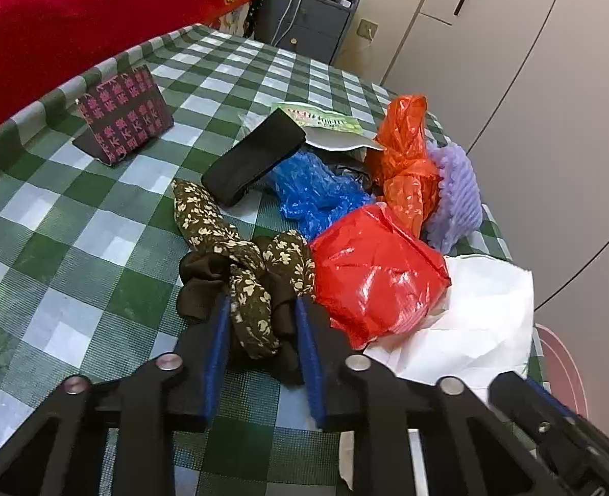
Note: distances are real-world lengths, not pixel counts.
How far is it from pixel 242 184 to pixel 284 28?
1072 mm

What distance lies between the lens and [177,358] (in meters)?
0.075

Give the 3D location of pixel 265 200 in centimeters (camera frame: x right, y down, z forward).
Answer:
(-2.6, -3.2, 20.8)

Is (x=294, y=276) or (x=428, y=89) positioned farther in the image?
(x=428, y=89)

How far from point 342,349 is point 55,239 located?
151mm

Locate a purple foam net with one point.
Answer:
[457, 196]

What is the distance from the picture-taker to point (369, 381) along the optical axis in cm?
7.3

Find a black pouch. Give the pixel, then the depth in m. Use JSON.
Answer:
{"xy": [257, 158], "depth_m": 0.183}

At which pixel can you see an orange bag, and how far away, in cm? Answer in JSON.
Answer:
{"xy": [404, 155], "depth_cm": 23.8}

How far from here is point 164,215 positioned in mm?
168

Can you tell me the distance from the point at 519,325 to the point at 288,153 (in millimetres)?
169

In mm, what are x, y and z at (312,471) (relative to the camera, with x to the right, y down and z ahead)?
(7, 99, 114)

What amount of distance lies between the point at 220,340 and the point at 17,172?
0.184 meters

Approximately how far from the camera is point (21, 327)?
0.095 metres

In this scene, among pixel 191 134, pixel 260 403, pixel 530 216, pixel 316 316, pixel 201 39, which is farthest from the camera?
pixel 530 216

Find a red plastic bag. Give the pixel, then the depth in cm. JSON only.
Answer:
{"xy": [378, 269], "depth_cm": 15.2}

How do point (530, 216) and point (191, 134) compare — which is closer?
point (191, 134)

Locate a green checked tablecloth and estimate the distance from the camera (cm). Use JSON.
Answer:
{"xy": [59, 208], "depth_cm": 13.9}

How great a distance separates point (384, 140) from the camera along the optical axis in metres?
0.253

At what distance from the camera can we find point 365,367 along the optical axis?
0.257 ft

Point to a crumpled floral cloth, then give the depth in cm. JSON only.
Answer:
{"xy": [250, 278], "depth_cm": 11.9}

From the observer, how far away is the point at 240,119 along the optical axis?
26.6cm

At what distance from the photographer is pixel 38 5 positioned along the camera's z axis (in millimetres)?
111
